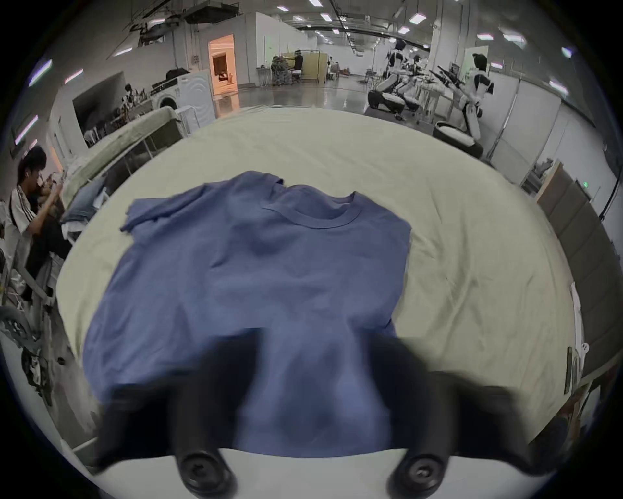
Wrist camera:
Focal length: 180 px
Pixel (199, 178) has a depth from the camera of 33.3 cm.
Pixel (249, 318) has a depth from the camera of 16.5 cm.
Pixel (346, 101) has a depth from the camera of 312.7 cm.
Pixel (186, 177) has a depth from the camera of 34.0 cm.
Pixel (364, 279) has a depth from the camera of 20.4 cm.
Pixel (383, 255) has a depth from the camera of 22.5 cm.
